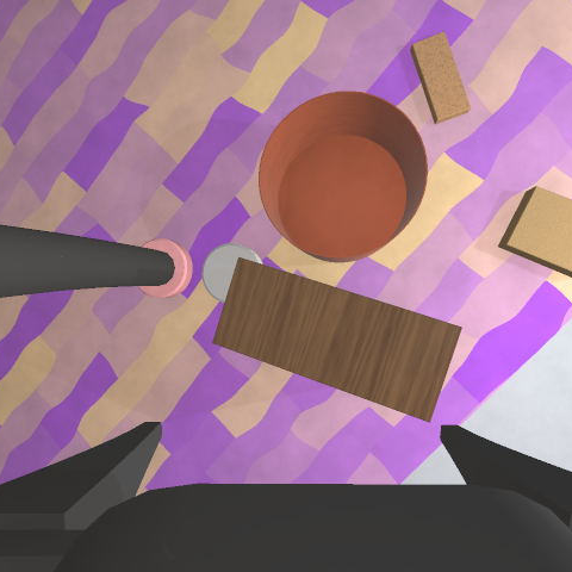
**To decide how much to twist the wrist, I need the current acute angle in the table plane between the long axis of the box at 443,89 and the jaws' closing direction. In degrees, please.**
approx. 72°

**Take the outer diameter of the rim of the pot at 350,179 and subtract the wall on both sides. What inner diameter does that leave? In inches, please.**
approx. 7.2 inches

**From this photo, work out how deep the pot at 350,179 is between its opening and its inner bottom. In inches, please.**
approx. 3.8 inches

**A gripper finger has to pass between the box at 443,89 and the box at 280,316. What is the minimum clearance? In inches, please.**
approx. 9.8 inches

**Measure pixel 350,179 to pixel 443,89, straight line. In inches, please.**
approx. 6.4 inches

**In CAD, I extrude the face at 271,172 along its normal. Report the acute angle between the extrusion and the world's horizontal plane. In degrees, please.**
approx. 1°

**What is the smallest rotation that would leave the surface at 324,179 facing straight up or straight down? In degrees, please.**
approx. 0°

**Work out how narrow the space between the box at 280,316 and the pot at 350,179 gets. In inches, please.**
approx. 1.1 inches

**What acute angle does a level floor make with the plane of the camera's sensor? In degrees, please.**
approx. 10°

